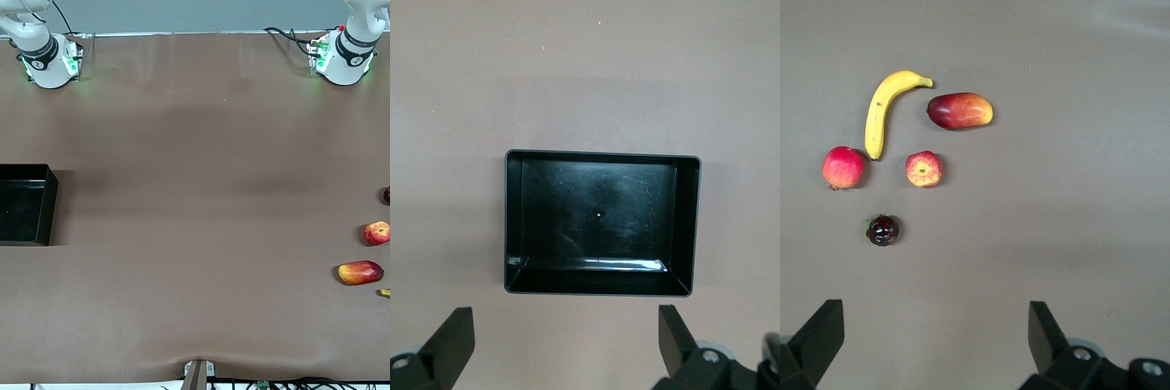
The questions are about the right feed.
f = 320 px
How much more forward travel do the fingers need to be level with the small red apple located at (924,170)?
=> 418 millimetres
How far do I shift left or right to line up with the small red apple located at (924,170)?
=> left by 46 millimetres
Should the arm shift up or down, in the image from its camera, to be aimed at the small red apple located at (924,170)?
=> up
